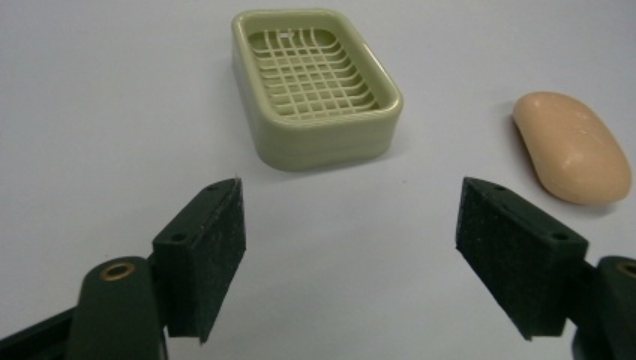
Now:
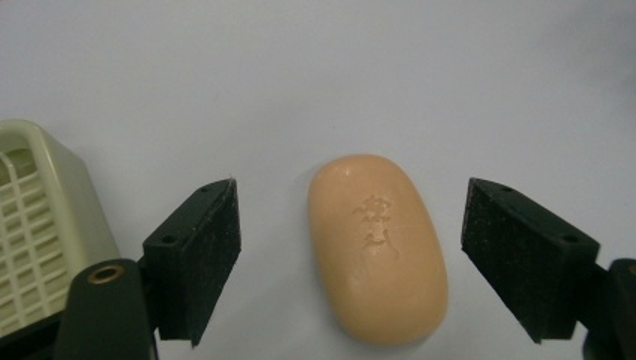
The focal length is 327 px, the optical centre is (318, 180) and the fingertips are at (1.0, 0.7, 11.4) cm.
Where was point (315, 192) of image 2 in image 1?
[520, 112]
